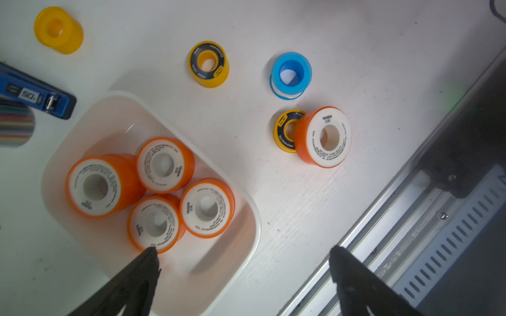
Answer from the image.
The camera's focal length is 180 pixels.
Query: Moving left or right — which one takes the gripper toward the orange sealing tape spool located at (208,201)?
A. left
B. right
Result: A
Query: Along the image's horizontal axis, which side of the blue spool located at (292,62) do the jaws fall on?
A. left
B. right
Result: A
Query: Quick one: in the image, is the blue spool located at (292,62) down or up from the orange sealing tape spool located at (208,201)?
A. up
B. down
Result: A
